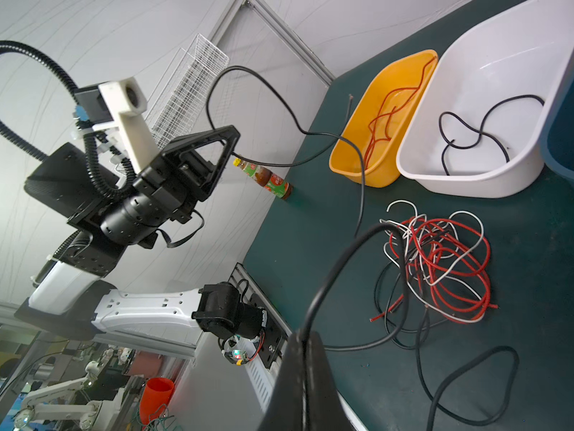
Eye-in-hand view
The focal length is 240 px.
| far object the surface at x=556, y=37 vs the surface at x=183, y=332 | The surface at x=183, y=332 |
| closest between the surface at x=162, y=359 and the surface at x=131, y=212 | The surface at x=131, y=212 |
| front-most of the surface at x=443, y=288, the surface at x=120, y=387 | The surface at x=443, y=288 |
| line length the surface at x=556, y=37 to the surface at x=162, y=359 | 1315 mm |
| the surface at x=214, y=175 camera distance | 292 mm |
